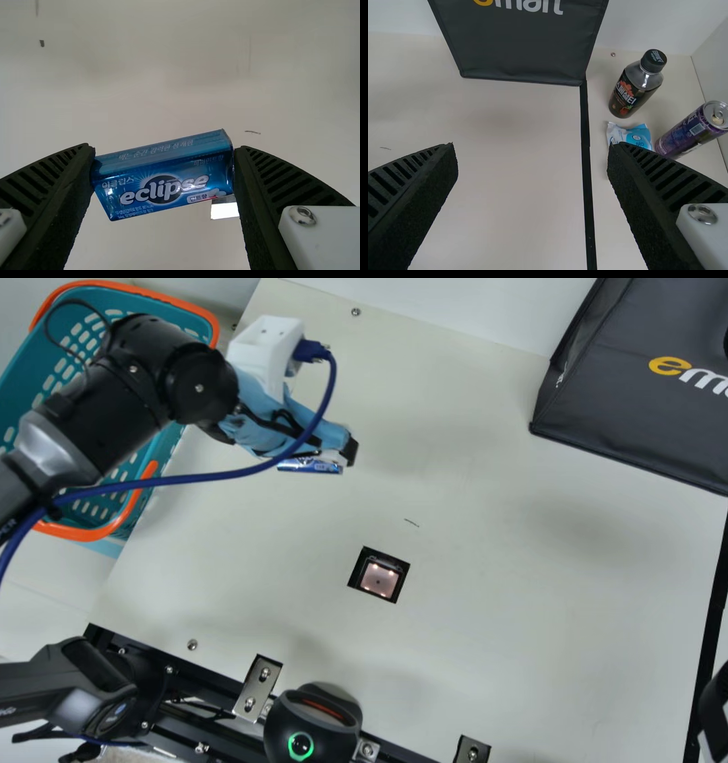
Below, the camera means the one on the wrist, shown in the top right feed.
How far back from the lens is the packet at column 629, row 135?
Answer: 43.0cm.
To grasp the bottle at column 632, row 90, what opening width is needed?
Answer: 7.2cm.
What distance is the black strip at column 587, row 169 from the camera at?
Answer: 45.1cm.
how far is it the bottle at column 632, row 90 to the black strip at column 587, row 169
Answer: 17.7cm.
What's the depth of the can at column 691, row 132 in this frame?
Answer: 38.1cm.
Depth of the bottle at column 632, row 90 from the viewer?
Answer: 41.9cm.
